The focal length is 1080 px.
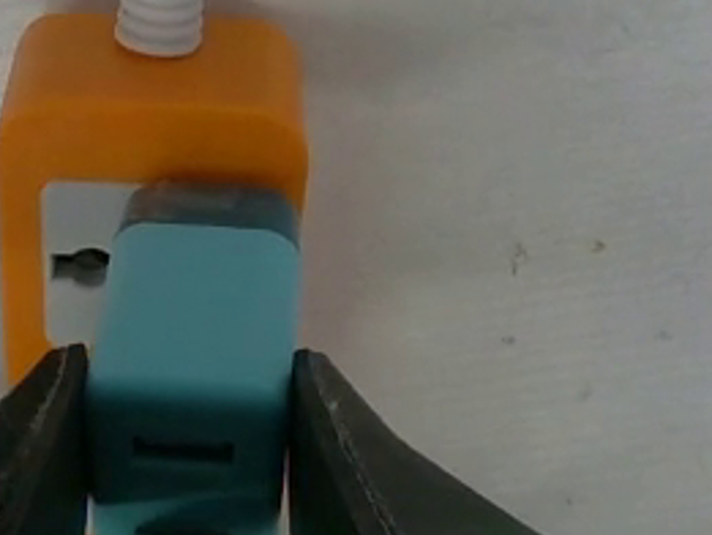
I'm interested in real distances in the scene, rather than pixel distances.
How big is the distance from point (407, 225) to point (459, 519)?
0.124m

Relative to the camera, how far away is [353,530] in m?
0.088

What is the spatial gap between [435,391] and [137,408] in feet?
0.368

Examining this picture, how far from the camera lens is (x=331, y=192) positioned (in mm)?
206

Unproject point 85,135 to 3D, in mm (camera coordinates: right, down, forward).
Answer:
(-40, -20, 155)

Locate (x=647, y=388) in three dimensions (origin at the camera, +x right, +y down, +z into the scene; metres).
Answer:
(0.060, 0.025, 0.234)

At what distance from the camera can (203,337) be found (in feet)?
0.447

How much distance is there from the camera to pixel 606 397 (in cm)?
23.5

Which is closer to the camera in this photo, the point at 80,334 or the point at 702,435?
the point at 80,334

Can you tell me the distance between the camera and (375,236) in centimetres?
21.2

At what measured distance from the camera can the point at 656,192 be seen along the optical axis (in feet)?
0.681

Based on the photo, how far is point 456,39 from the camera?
19.0 centimetres

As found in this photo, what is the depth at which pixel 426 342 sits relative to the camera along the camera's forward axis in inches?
8.91

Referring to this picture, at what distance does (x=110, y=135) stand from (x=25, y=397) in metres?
0.050

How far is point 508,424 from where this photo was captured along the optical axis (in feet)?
0.785

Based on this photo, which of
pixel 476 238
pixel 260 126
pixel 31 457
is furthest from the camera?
pixel 476 238

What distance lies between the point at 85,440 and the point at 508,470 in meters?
0.151

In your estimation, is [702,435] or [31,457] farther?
[702,435]

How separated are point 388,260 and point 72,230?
0.236ft

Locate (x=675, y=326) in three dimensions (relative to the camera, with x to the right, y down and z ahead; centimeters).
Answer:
(6.3, 1.2, 22.4)

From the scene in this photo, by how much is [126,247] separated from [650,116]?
101mm

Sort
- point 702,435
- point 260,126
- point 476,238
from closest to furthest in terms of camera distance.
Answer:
1. point 260,126
2. point 476,238
3. point 702,435

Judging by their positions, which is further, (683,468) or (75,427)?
(683,468)
